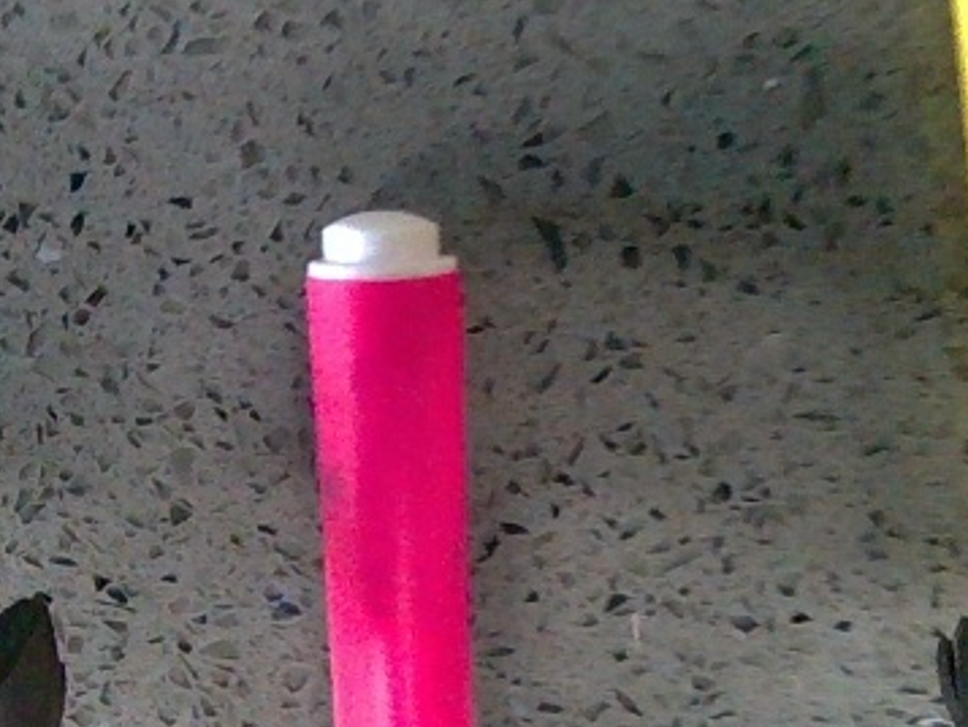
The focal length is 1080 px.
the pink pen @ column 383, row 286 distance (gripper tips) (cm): 4
